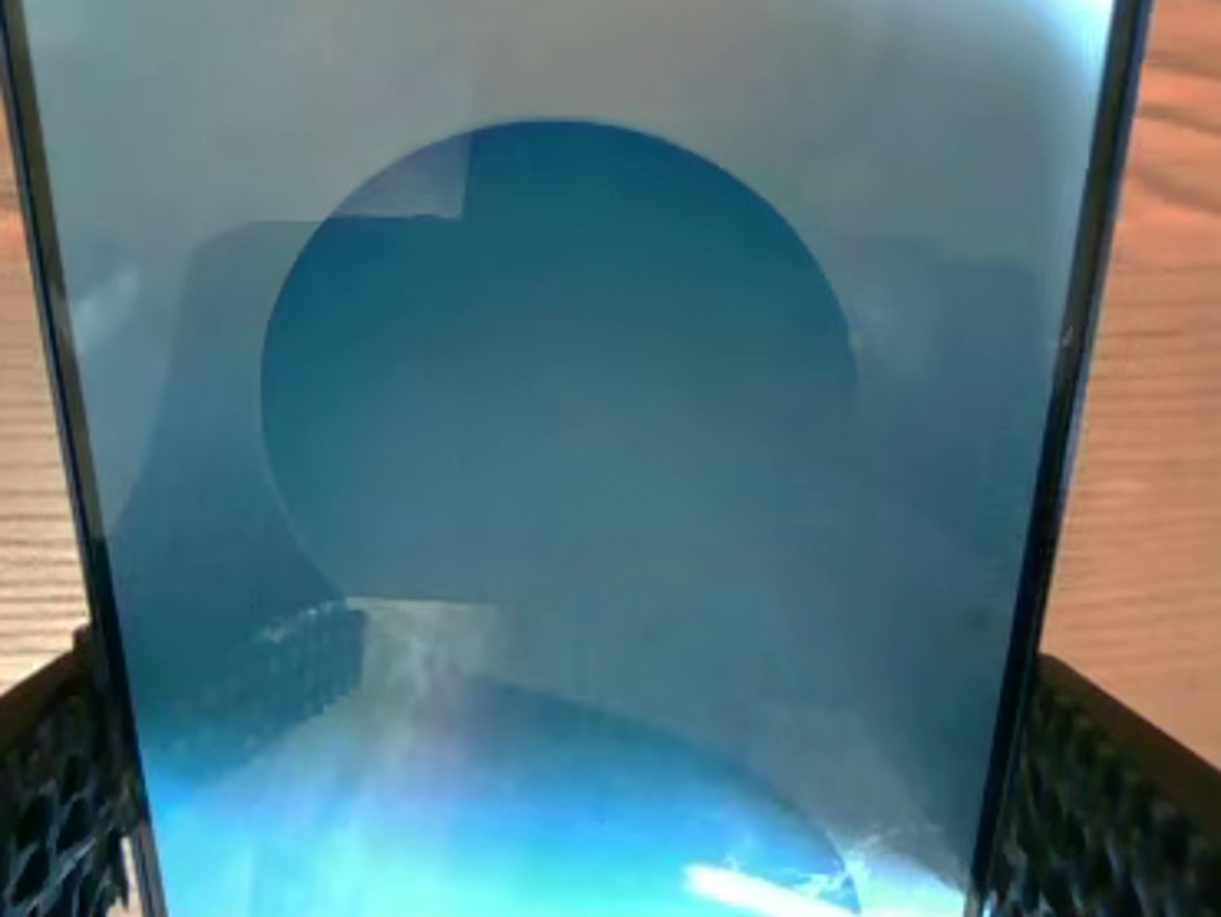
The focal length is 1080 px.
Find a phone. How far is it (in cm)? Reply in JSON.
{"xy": [572, 64], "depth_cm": 7.0}
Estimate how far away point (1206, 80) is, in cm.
24.3
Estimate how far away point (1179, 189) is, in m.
0.245
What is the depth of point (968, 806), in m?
0.088
